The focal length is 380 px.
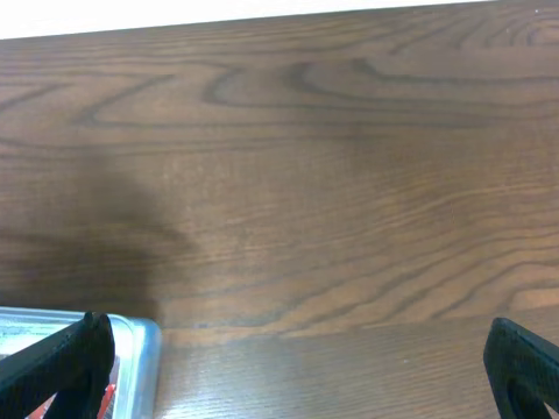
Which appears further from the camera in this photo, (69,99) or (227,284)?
(69,99)

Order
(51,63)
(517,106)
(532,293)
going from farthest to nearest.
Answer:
(51,63) > (517,106) > (532,293)

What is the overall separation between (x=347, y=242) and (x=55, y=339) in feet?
1.034

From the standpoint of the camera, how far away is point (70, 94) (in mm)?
418

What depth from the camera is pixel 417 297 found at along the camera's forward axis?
14.11 inches

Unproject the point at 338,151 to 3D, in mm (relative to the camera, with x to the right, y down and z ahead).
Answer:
(62, -61, 395)

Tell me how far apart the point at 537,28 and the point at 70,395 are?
547 mm

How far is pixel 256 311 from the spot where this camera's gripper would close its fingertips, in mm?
275

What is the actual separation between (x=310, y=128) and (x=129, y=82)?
204 mm

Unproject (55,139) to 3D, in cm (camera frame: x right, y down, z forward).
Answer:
(-23.5, -7.4, 40.7)

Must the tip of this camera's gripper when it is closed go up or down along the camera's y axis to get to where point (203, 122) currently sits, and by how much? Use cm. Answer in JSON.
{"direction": "up", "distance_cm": 12.7}

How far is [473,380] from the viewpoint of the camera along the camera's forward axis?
13.39 inches

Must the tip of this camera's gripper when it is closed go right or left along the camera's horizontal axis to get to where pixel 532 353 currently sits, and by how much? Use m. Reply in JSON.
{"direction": "right", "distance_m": 0.047}

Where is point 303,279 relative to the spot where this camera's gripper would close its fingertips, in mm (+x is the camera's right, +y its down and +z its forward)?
(19, 34, 271)

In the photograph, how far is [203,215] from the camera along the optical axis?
0.384m

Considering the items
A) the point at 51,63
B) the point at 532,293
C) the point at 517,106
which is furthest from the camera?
the point at 51,63

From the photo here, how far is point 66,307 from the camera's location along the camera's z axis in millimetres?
368

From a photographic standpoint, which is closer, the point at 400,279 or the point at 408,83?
the point at 400,279

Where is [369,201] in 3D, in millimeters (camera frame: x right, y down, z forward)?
(92, -8, 382)

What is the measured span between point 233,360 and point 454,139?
1.043ft

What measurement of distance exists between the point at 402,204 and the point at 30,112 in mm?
405

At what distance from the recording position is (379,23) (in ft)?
1.405

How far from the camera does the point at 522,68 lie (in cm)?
41.1

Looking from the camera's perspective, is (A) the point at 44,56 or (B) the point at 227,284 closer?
(B) the point at 227,284

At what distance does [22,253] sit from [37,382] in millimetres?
372

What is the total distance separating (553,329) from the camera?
1.139 ft

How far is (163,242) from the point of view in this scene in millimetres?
379
